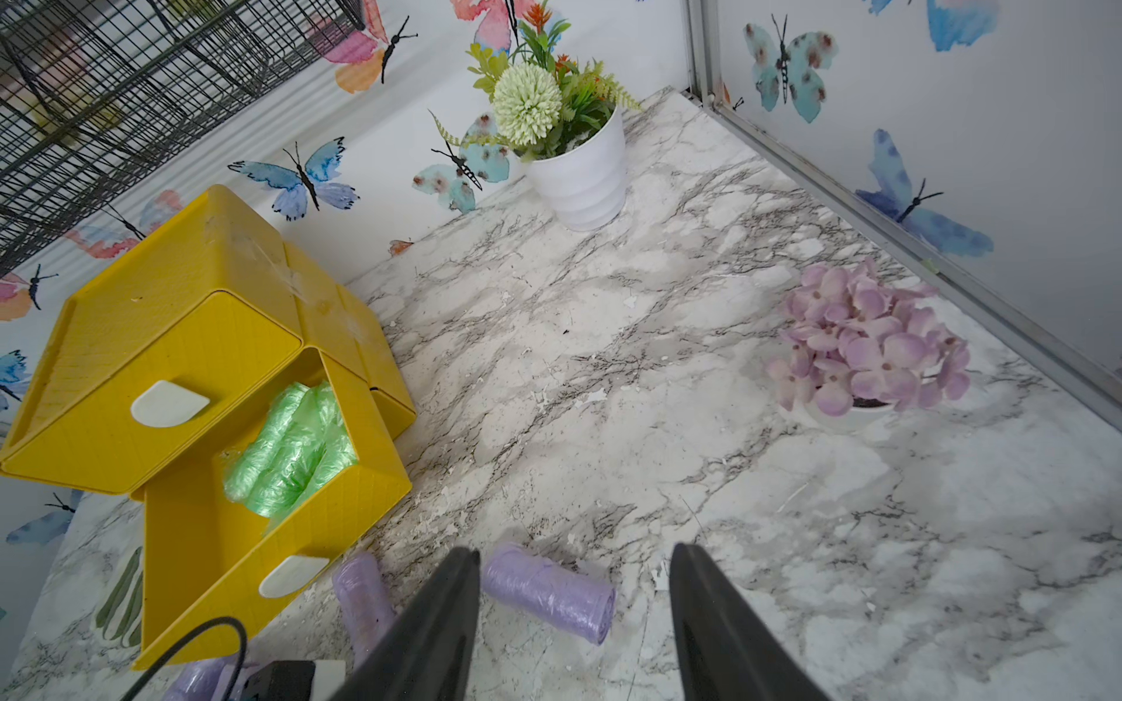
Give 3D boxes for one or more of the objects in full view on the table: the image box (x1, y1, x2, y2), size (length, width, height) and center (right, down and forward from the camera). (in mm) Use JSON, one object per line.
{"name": "white potted plant", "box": [767, 259, 970, 432], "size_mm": [97, 86, 109], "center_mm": [188, 12, 269]}

